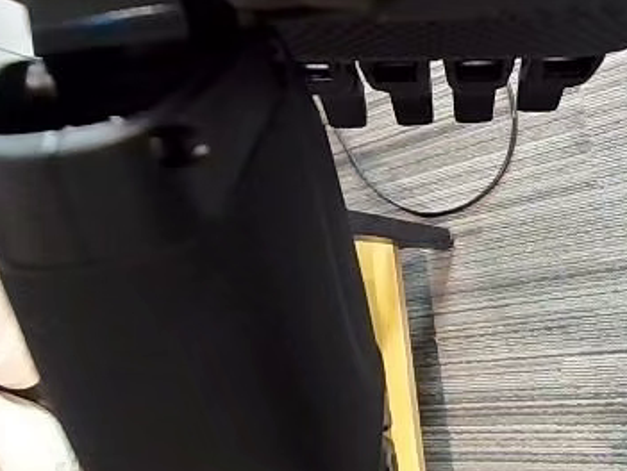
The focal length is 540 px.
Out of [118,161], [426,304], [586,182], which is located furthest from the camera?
[426,304]

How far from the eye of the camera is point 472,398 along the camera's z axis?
2.055 ft

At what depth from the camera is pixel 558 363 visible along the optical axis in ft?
1.846

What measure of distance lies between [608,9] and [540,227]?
580 mm

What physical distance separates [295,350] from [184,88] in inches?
1.11

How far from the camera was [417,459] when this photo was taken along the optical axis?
22.30 inches

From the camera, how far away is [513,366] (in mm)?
595

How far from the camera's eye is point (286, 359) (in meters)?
0.058

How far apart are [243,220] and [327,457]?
0.031 meters

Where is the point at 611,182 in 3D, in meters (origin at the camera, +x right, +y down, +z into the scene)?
(0.319, -0.056, 0.533)

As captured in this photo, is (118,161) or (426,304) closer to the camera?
(118,161)

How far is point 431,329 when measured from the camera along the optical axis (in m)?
0.666

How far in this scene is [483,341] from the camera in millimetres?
621

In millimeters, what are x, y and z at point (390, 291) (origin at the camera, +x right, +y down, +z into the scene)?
(84, 62, 589)

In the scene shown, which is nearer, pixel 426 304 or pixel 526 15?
pixel 526 15

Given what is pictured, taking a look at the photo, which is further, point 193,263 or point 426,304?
point 426,304

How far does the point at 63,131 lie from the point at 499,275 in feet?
2.016

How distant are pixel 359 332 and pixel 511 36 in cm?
4.0

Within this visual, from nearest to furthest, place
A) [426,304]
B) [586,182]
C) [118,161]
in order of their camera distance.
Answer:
1. [118,161]
2. [586,182]
3. [426,304]

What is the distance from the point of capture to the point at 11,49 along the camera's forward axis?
1.204 meters

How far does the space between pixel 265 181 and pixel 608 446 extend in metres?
0.607

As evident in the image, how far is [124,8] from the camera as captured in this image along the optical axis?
0.052m

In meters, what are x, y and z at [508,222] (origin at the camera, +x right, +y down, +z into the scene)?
(0.228, -0.015, 0.607)
